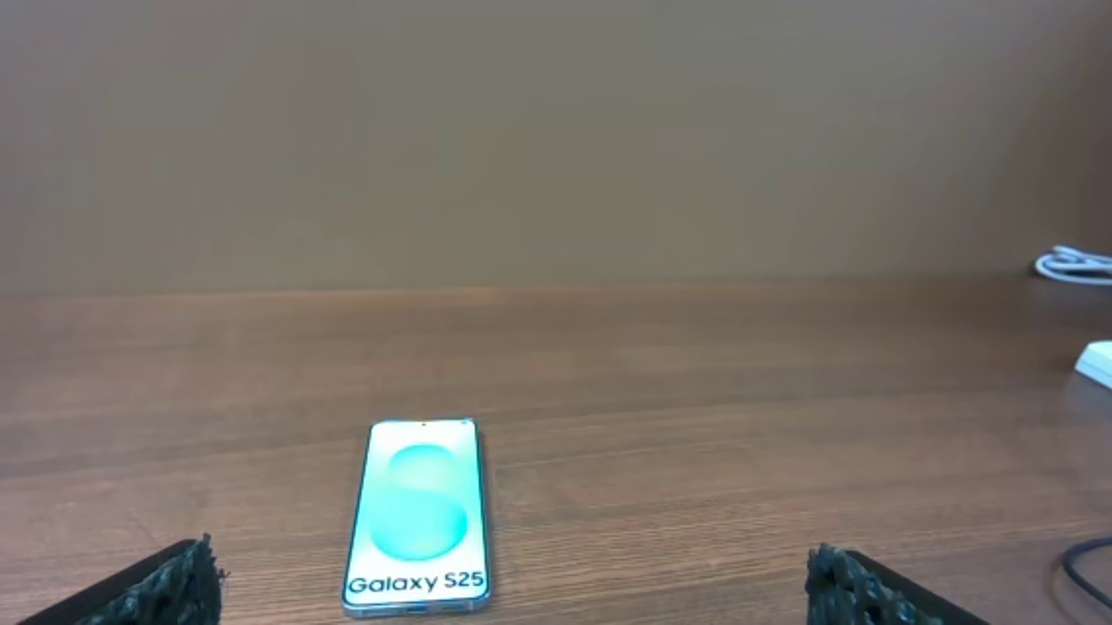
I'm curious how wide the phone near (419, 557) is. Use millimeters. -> 69 mm
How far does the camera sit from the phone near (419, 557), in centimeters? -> 31.3 cm
